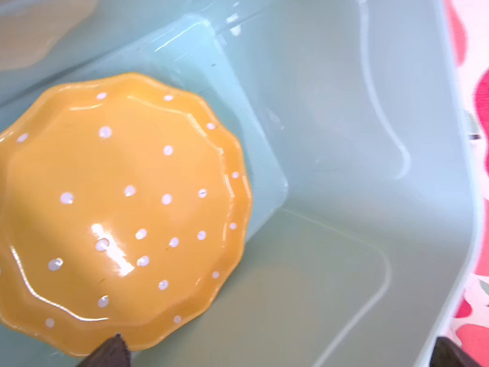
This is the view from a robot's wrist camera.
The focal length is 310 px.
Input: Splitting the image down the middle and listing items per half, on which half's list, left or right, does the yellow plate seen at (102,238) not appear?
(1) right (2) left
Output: (1)
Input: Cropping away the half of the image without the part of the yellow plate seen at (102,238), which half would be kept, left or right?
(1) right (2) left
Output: (2)
